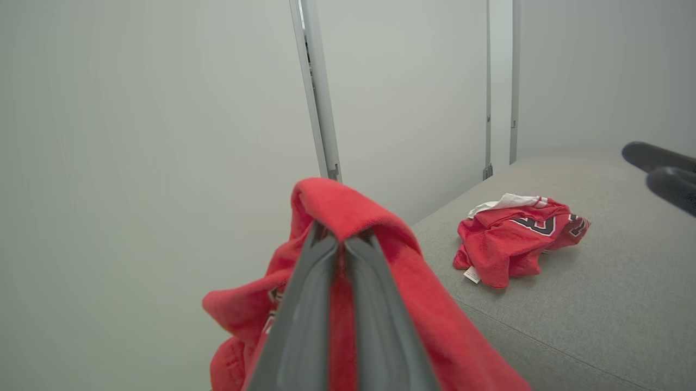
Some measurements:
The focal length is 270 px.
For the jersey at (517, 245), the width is 14 centimetres.
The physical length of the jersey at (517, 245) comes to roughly 19 centimetres.
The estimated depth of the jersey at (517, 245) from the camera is 42 centimetres.
